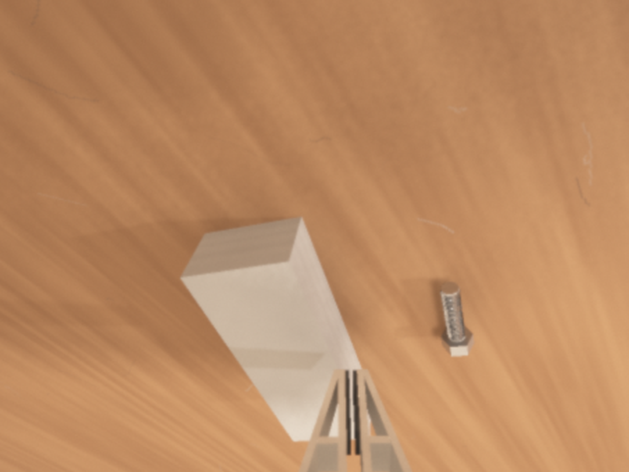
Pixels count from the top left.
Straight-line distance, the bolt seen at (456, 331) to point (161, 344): 12cm.
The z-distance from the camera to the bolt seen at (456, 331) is 13cm.
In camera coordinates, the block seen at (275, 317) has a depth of 12cm.
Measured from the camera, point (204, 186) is 12cm away.
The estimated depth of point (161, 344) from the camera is 17cm.
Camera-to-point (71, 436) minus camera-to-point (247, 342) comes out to 11cm.
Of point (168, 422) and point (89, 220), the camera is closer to point (89, 220).
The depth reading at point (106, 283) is 15cm.
